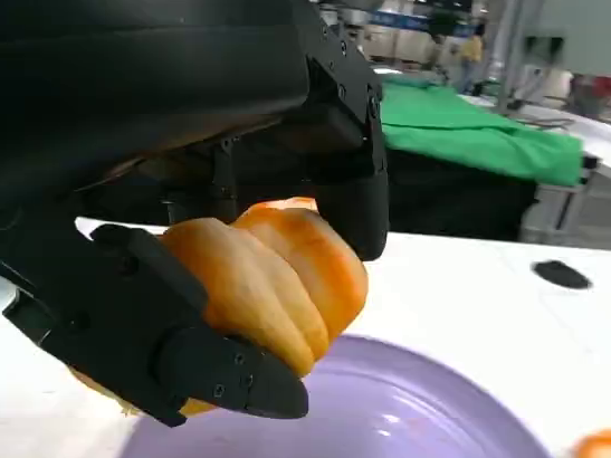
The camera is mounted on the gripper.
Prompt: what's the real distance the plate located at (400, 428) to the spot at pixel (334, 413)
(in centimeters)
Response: 3.7 cm

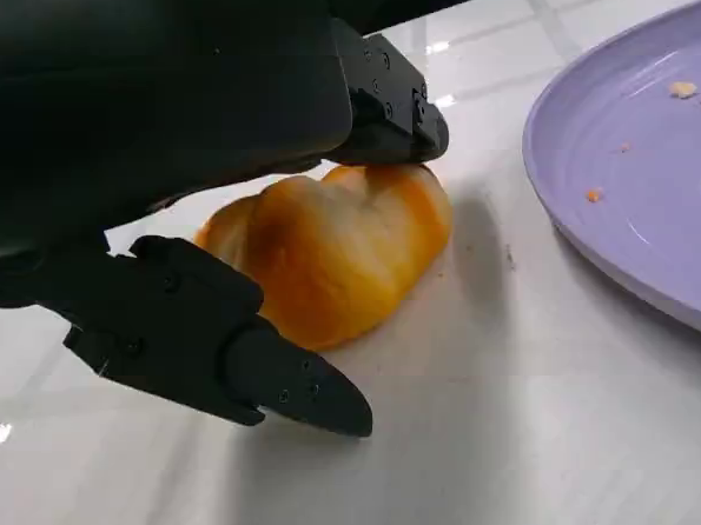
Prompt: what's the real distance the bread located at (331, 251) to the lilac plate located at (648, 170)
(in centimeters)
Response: 11.7 cm

